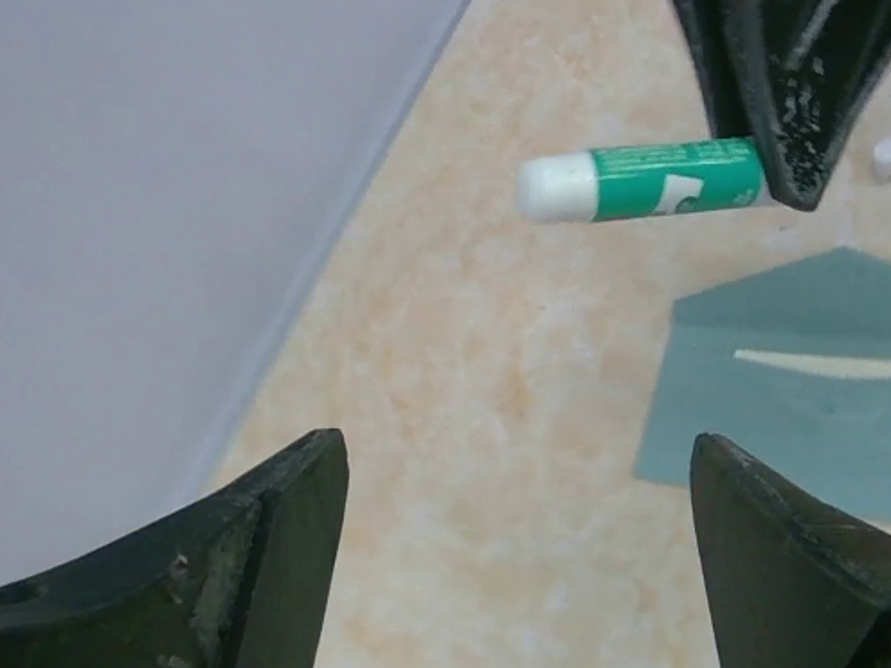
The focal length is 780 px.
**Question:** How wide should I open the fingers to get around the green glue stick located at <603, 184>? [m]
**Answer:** 0.019 meters.

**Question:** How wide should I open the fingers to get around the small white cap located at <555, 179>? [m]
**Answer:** 0.021 meters.

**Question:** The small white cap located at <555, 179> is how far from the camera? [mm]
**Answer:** 197 millimeters.

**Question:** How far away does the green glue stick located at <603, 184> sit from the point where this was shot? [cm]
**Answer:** 19.8 centimeters.

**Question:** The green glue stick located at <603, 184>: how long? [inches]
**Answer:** 2.7 inches.

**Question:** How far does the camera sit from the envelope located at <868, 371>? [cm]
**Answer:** 46.4 centimeters.

